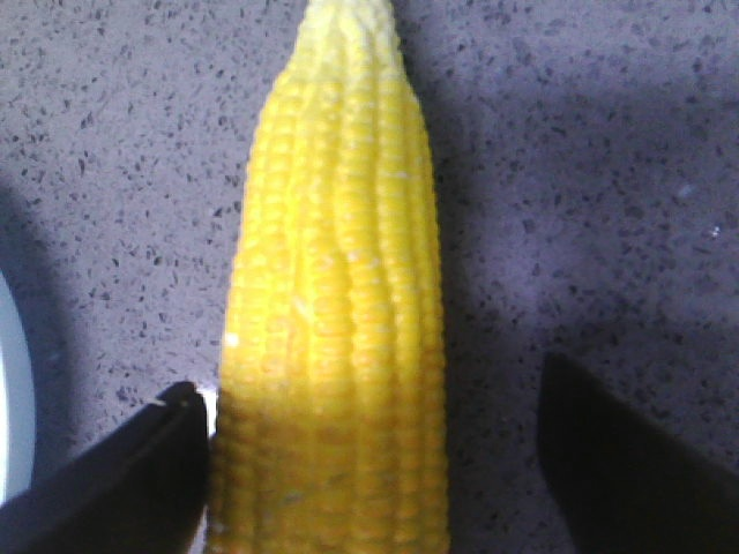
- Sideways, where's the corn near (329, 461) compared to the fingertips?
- 0.9 centimetres to the left
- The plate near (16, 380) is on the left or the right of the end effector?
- left
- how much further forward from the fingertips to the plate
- 3.4 centimetres
